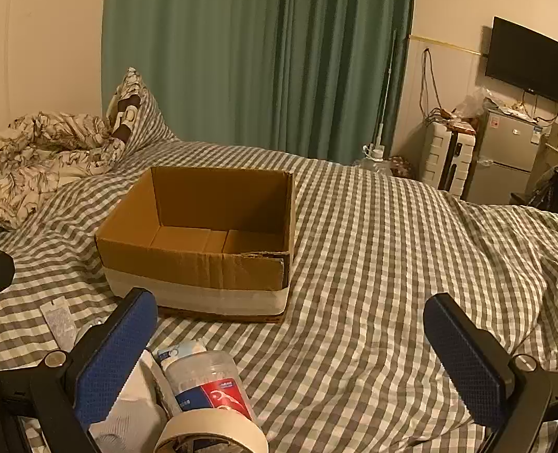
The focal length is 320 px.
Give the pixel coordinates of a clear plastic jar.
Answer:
(211,381)

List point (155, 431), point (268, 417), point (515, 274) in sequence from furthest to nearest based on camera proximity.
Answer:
point (515, 274) > point (268, 417) > point (155, 431)

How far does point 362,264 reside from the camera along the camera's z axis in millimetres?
454

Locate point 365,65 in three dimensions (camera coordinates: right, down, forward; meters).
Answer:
(0.626, -1.161, 2.051)

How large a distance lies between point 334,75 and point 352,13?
0.495 m

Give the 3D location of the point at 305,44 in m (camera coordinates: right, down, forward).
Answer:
(0.184, -1.334, 2.091)

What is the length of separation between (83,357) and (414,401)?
1.009 feet

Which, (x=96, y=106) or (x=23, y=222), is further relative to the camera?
(x=96, y=106)

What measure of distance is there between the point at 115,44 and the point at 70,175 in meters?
0.575

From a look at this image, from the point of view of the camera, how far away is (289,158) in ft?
2.462

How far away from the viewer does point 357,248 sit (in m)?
0.485

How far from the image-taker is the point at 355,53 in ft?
6.538

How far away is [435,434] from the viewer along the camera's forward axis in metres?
0.242

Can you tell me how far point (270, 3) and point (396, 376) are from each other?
2.274m

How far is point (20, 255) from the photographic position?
0.314m

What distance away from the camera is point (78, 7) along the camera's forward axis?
60.5 cm

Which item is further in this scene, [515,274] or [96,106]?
[96,106]

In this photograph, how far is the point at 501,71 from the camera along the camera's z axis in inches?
62.54

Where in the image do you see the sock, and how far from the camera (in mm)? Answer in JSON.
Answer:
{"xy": [131, 423], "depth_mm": 205}
